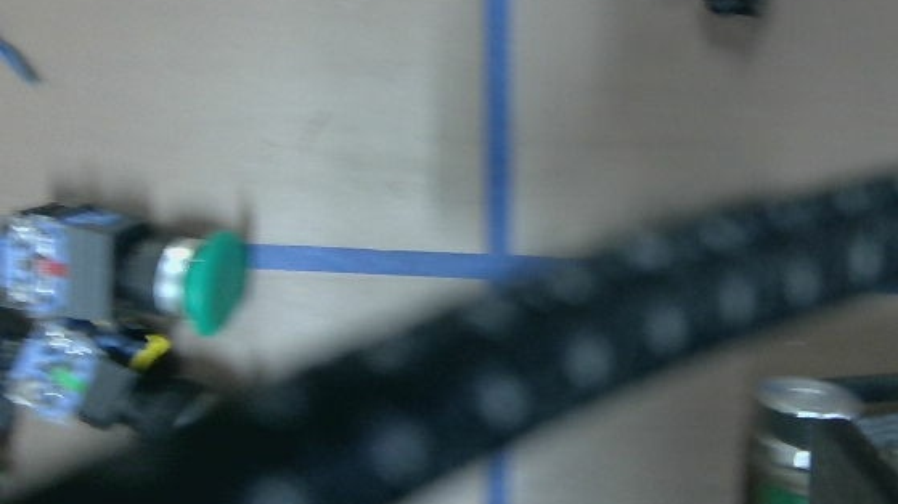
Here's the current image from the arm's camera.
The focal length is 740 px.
**how far ahead along the gripper direction is the green button at pixel (216,276)
a) 3.4 centimeters
b) 10.4 centimeters
c) 6.0 centimeters**
b) 10.4 centimeters

**Is the green button at pixel (216,276) leftwards compared to the claw?
a) Yes
b) No**
a) Yes

